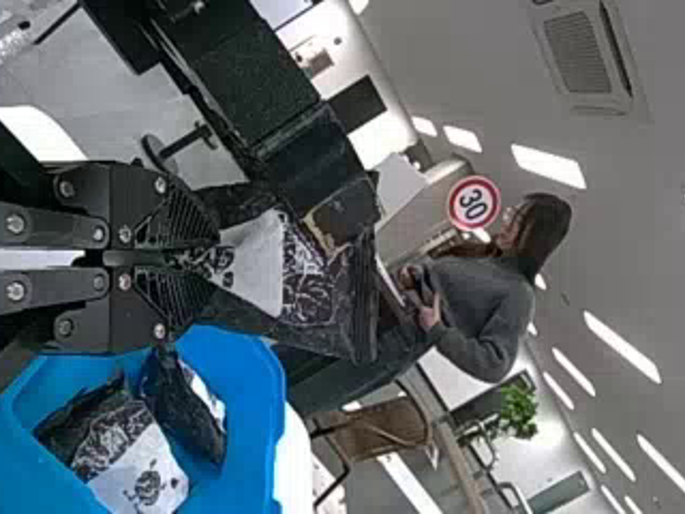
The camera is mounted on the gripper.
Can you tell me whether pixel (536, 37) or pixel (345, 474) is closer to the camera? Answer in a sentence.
Depth-wise, of pixel (536, 37) and pixel (345, 474), the nearer is pixel (345, 474).
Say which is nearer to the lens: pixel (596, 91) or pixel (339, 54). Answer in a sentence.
Of pixel (596, 91) and pixel (339, 54), nearest the camera position is pixel (596, 91).
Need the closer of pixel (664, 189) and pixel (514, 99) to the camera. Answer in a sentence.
Of the two, pixel (664, 189) and pixel (514, 99), the one nearest the camera is pixel (664, 189).
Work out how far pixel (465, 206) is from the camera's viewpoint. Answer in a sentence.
In camera coordinates, pixel (465, 206) has a depth of 3.87 m.
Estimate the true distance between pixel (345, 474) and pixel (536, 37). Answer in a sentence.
The distance of pixel (345, 474) from pixel (536, 37) is about 3.07 m.
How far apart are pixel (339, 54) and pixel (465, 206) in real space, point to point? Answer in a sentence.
The distance separating pixel (339, 54) and pixel (465, 206) is roughly 3.41 m.
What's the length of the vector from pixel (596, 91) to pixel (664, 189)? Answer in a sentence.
distance from pixel (596, 91) to pixel (664, 189) is roughly 0.76 m
